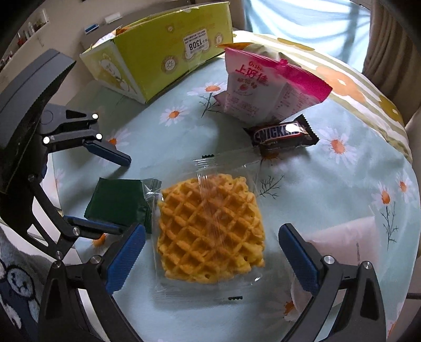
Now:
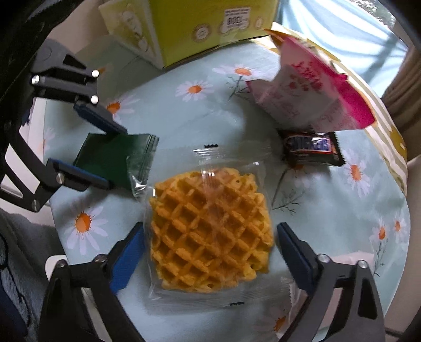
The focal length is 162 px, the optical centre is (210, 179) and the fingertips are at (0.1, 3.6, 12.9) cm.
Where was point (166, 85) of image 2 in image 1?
[151, 116]
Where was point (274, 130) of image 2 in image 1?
[243, 130]
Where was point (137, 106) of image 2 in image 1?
[130, 138]
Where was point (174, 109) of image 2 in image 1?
[160, 134]
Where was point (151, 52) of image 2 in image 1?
[133, 91]
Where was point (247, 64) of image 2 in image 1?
[216, 80]
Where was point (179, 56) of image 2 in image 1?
[156, 89]
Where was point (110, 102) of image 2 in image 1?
[109, 139]
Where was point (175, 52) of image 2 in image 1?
[152, 86]
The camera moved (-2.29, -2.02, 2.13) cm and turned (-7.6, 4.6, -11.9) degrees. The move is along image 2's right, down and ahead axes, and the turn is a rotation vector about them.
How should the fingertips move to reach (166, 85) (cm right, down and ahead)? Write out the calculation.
In image 1: (151, 116)
Lens distortion: significant, but it mostly cancels in the depth
With the camera's turn undone = (151, 116) rotated by (7.6, -4.6, 11.9) degrees = (149, 74)
Parallax in x = 149 − 166 = -17 px
Pixels from centre = 149 − 210 = -61 px
Depth = (focal length × move right − pixels from centre × move ahead) ÷ parallax = (162 × (-2.29) − (-61) × 2.13) ÷ (-17) = (-370.98 − (-129.93)) ÷ (-17) = -241.05 ÷ (-17) = 14.2 cm
Right of the camera ≈ -4.5 cm
Down from the camera ≈ -9.7 cm
From the fingertips = (right, down, depth) − fingertips = (-4.5, -9.7, 14.2) − (0.1, 3.6, 12.9) = (-4.6, -13.3, 1.3) cm
Is that point where the fingertips would close? no
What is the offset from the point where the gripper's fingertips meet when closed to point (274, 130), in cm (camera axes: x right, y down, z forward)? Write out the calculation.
In image 1: (243, 130)
Lens distortion: too large to triangulate
Estimated depth ≈ 13.2 cm
Right of the camera ≈ 5.7 cm
Down from the camera ≈ -4.4 cm
From the fingertips = (right, down, depth) − fingertips = (5.7, -4.4, 13.2) − (0.1, 3.6, 12.9) = (5.6, -8.0, 0.3) cm
Is that point where the fingertips would close? no
